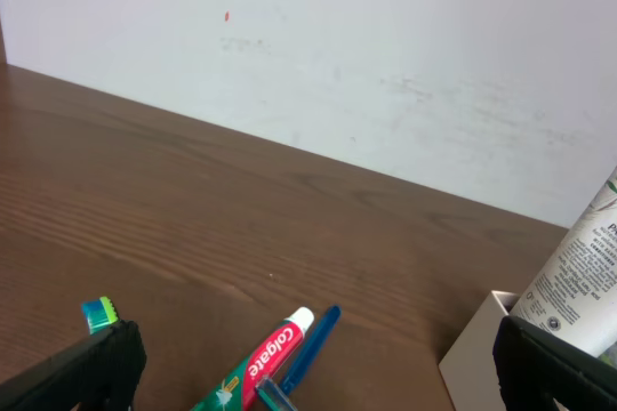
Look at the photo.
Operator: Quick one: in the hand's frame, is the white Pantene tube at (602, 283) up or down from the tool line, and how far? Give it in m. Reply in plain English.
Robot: The TCP, moving up or down in the tool frame to center on the white Pantene tube at (602, 283), needs to go 0.055 m down.
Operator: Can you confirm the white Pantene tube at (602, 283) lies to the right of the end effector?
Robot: Yes.
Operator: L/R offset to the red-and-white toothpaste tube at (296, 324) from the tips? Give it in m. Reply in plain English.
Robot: The lateral move that lines the hand up with the red-and-white toothpaste tube at (296, 324) is 0.010 m left.
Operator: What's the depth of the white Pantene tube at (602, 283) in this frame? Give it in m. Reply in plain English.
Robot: The range from the camera to the white Pantene tube at (602, 283) is 0.202 m.
